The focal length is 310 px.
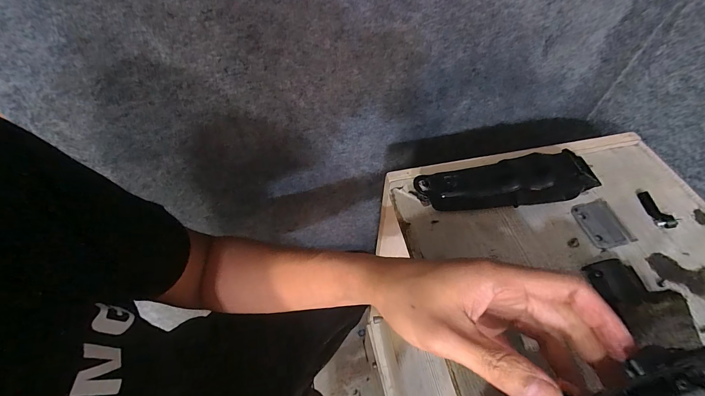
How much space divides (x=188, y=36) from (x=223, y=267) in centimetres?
24.1

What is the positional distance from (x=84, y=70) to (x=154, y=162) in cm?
14.0

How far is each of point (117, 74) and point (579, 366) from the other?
466mm

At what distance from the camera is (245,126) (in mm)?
410

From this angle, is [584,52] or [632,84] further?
[584,52]

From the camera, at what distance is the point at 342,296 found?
0.885 feet

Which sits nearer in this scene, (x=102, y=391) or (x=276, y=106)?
(x=102, y=391)

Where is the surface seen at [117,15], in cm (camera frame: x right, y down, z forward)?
(-21.0, -16.3, 27.8)

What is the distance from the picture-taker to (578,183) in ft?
0.970

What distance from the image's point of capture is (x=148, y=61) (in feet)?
1.037

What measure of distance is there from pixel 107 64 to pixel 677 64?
1.989ft

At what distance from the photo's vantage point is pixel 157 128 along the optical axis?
38.2cm

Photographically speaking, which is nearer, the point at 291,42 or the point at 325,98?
the point at 291,42

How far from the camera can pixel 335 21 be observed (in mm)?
327

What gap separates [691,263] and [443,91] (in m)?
0.313

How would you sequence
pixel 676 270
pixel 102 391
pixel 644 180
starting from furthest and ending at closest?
pixel 644 180, pixel 676 270, pixel 102 391

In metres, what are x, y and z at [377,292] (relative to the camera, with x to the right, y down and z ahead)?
(0.018, 0.069, 0.228)

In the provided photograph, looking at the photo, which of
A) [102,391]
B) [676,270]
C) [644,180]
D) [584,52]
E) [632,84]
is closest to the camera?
[102,391]

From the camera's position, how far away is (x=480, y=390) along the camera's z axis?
231 mm

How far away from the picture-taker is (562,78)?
470 mm

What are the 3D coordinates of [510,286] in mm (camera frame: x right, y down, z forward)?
(97, 55, 193)

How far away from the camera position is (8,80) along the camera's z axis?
0.995 ft

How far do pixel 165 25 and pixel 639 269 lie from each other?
0.488m
